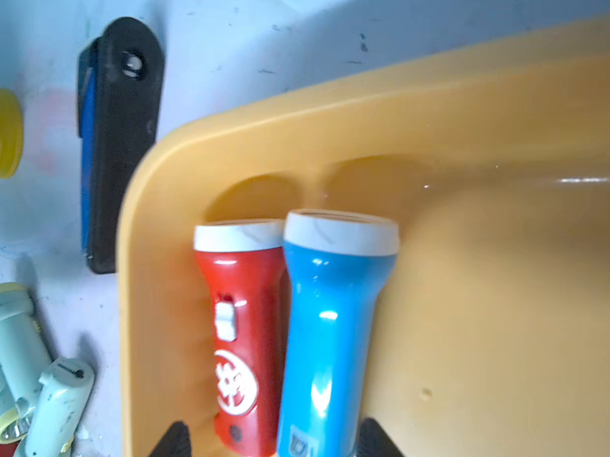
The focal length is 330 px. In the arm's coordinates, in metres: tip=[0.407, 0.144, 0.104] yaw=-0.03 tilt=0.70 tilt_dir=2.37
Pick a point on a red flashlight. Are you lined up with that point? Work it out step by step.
Red flashlight: pixel (238, 247)
Going straight down, the gripper lands at: (331, 373)
Gap right in the picture: about -0.040 m
Gap up in the picture: about 0.048 m
Picture right, in the arm's axes = (cos(yaw), sin(yaw)) = (cos(-0.03), sin(-0.03)) = (1.000, -0.030)
Picture up, in the arm's axes = (-sin(yaw), cos(yaw)) = (0.030, 1.000)
Move = gap right * picture right + gap up * picture up = -0.040 * (1.000, -0.030) + 0.048 * (0.030, 1.000) = (-0.039, 0.049) m
New position = tip + move = (0.407, 0.144) + (-0.039, 0.049) = (0.368, 0.193) m
Distance to move = sqrt((-0.039)^2 + 0.049^2) = 0.063 m
Lined up (within 0.02 m)? 0.063 >= 0.02, so no
